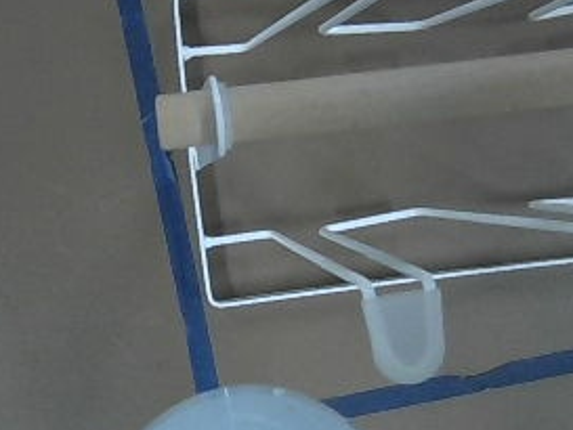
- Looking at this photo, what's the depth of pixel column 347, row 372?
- 0.413 m
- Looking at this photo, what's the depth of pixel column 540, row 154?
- 0.420 m
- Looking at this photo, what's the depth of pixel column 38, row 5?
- 0.398 m
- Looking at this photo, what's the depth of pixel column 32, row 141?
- 0.398 m
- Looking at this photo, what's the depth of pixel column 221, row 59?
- 0.403 m
